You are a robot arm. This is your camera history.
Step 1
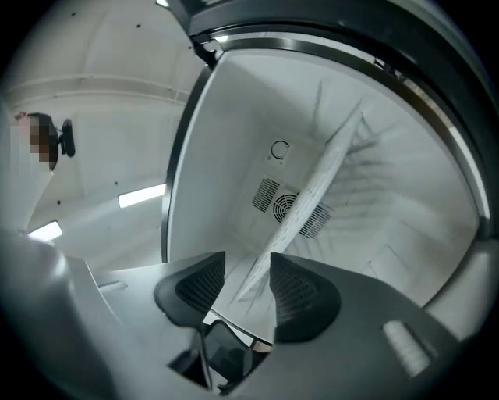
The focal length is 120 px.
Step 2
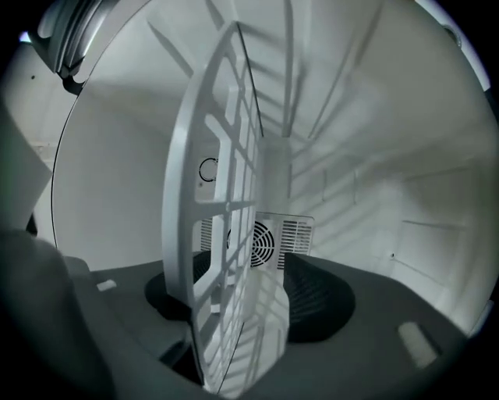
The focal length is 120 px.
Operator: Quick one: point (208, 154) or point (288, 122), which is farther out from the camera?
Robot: point (208, 154)
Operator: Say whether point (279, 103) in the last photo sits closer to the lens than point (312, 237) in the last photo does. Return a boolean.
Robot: true
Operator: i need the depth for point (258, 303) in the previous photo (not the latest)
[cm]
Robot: about 20.4 cm
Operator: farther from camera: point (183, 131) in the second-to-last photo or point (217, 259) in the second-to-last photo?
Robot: point (183, 131) in the second-to-last photo
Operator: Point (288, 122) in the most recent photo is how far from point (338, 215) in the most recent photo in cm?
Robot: about 16.5 cm
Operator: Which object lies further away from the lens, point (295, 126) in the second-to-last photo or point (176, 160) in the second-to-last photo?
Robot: point (295, 126) in the second-to-last photo
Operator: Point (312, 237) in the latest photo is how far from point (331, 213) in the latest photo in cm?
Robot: about 5.3 cm
